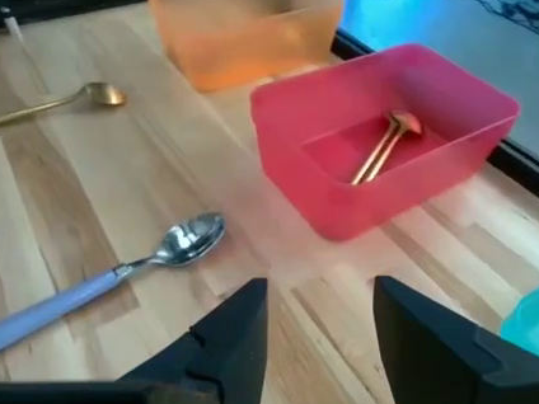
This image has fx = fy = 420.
**If you flipped this picture across its vertical axis, on which side of the purple handle at <27, 320> would the silver spoon at <193, 236> be: right or left? Return JSON.**
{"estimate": "left"}

**After spinning the image a half circle, would the purple handle at <27, 320> lie right or left of centre? Return JSON.**
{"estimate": "right"}

**Which side of the photo, bottom or top, should a crop start from so that the silver spoon at <193, 236> disappears before the purple handle at <27, 320>? Return JSON.**
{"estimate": "top"}

**Rotating the picture 90 degrees counterclockwise, which would sit farther right, the silver spoon at <193, 236> or the purple handle at <27, 320>? Return JSON.**
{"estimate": "the purple handle"}

